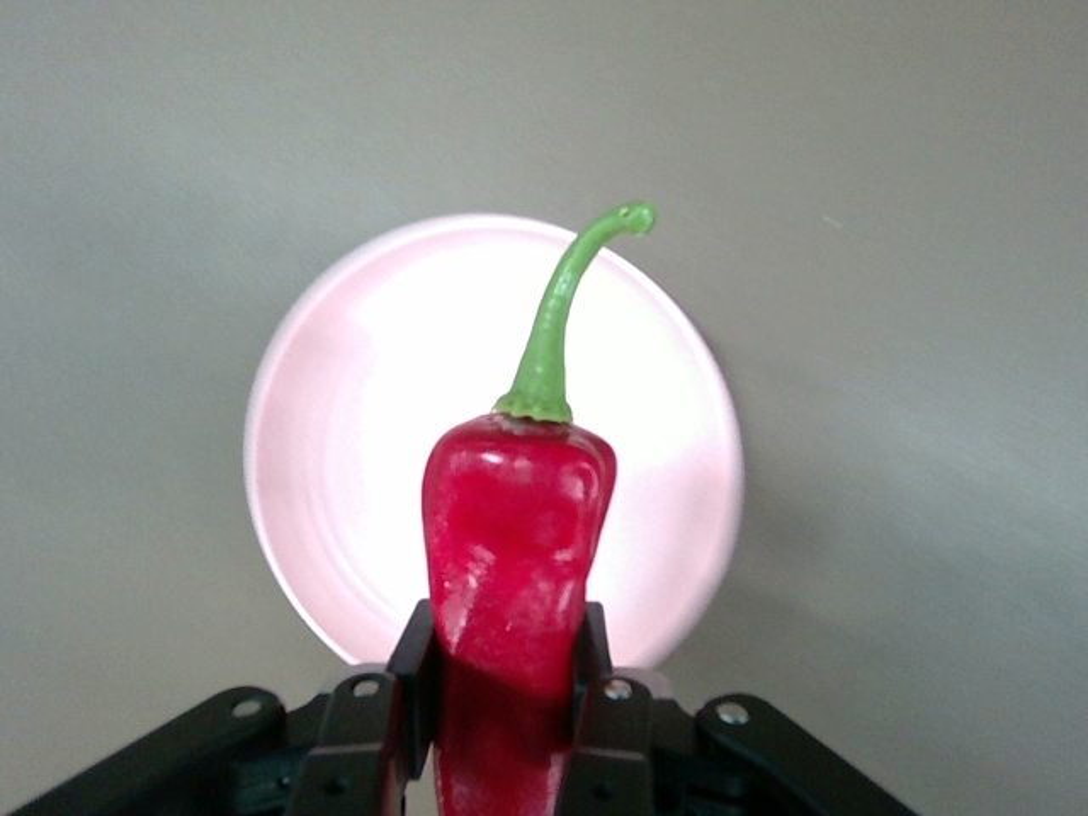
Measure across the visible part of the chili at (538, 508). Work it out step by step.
Actual size: about 3.6 cm
Endpoints: (423, 493), (604, 518)
Size in the image = sqrt((604 - 423)^2 + (518 - 493)^2) = 183 px
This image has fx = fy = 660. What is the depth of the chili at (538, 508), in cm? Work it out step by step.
Depth = focal length * actual size / size in the image = 660 * 3.6 / 183 = 13.0 cm
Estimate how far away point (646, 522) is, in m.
0.27
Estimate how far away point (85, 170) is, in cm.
30.4
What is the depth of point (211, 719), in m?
0.11
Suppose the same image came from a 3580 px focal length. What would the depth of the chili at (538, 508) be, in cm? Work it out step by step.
Depth = focal length * actual size / size in the image = 3580 * 3.6 / 183 = 70.4 cm
